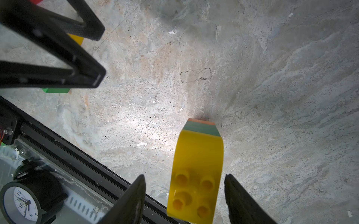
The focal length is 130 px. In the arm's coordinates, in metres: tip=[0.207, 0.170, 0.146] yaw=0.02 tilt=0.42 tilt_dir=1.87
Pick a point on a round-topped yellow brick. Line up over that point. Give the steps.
Round-topped yellow brick: pixel (197, 165)
Spot straight below the gripper: (183, 182)
Error right in the picture ≈ 0.010 m
Error up in the picture ≈ 0.017 m
Picture right, in the arm's axes = (cos(yaw), sin(yaw)) = (cos(0.02), sin(0.02)) = (1.000, 0.020)
Picture up, in the arm's axes = (-sin(yaw), cos(yaw)) = (-0.020, 1.000)
Move = error right × picture right + error up × picture up = 0.010 × (1.000, 0.020) + 0.017 × (-0.020, 1.000) = (0.010, 0.017) m
Target = tip + move = (0.207, 0.170) + (0.010, 0.017) = (0.217, 0.187) m
Distance to move = √(0.010² + 0.017²) = 0.01972 m
Lined up before the move (within 0.02 m)? 0.01972 < 0.02, so yes
